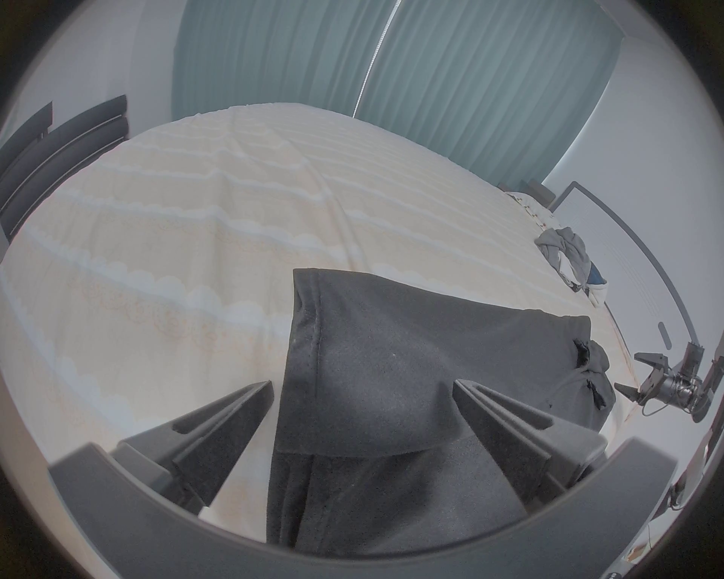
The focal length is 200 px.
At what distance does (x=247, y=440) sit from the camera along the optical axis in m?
0.061

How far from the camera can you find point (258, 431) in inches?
2.89

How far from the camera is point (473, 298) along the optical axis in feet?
0.639

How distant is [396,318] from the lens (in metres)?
0.129

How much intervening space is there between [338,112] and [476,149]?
3.534ft

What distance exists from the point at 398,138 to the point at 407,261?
3.166 ft

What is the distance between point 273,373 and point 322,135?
20.19 inches

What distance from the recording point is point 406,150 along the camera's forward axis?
611 millimetres

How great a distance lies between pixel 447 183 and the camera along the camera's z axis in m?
0.482

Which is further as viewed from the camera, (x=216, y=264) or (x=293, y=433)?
(x=216, y=264)

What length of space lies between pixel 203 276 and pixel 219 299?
0.072 ft

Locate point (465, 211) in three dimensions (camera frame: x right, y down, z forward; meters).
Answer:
(0.225, -0.168, 0.374)

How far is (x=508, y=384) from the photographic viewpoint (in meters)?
0.129

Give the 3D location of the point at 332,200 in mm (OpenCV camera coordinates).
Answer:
(-31, -97, 199)

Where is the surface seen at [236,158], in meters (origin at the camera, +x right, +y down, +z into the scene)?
(-0.167, -0.177, 0.204)

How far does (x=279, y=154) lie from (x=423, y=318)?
0.300 metres

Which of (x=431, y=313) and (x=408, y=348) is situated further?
(x=431, y=313)

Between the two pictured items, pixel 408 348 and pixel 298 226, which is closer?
pixel 408 348

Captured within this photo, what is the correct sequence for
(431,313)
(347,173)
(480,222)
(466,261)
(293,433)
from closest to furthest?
(293,433) < (431,313) < (466,261) < (347,173) < (480,222)

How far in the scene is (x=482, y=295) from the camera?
0.205 m

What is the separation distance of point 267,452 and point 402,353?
0.293 ft

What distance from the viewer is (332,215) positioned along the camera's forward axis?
0.188 m

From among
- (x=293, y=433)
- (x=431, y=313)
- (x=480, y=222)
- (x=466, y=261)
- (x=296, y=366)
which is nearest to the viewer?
(x=293, y=433)
